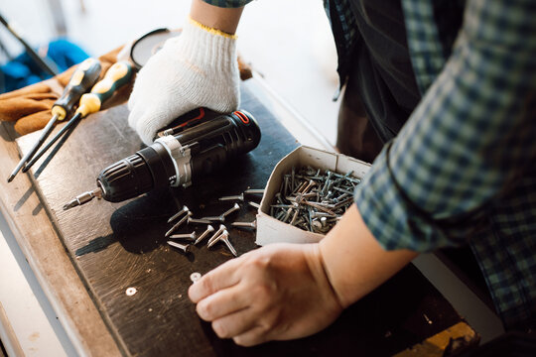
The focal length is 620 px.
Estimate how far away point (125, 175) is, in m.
0.602
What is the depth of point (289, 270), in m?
0.514
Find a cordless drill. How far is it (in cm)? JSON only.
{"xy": [177, 158], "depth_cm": 63.0}
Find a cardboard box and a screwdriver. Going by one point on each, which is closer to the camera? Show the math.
Cardboard box: pixel (274, 185), depth ≈ 61.2 cm
Screwdriver: pixel (66, 103), depth ≈ 74.5 cm
Compare the depths: 61.2 < 74.5
Answer: cardboard box
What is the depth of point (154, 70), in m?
0.701
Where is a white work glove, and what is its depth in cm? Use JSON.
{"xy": [186, 79], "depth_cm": 67.9}
